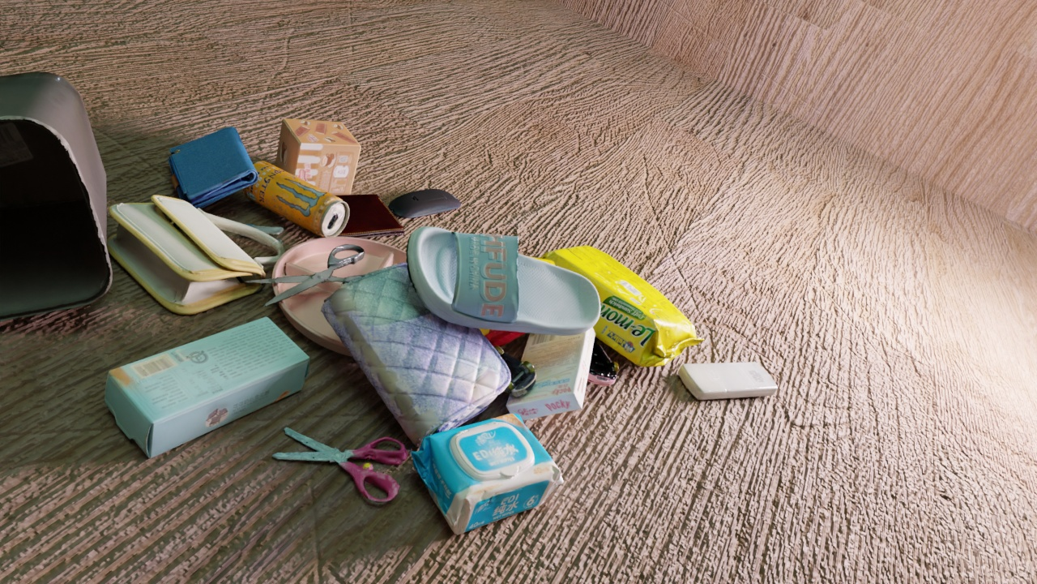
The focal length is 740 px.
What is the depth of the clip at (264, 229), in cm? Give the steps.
Edge pixels: (245, 224), (284, 228)
True size across the line of sight ≈ 5.0 cm
Size in the image = √((284 - 245)² + (228 - 224)²) = 39 px
Distance = focal length × true size / size in the image = 740 × 5.0 / 39 = 94.9 cm
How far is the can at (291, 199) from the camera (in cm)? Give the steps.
Edge pixels: (256, 180), (346, 224)
True size across the line of sight ≈ 13.7 cm
Size in the image = √((346 - 256)² + (224 - 180)²) = 100 px
Distance = focal length × true size / size in the image = 740 × 13.7 / 100 = 101.4 cm
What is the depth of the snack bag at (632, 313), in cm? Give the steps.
Edge pixels: (558, 250), (675, 357)
True size across the line of sight ≈ 22.6 cm
Size in the image = √((675 - 558)² + (357 - 250)²) = 159 px
Distance = focal length × true size / size in the image = 740 × 22.6 / 159 = 105.2 cm
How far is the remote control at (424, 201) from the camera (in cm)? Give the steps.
Edge pixels: (389, 209), (455, 197)
True size across the line of sight ≈ 10.7 cm
Size in the image = √((455 - 389)² + (209 - 197)²) = 67 px
Distance = focal length × true size / size in the image = 740 × 10.7 / 67 = 118.2 cm
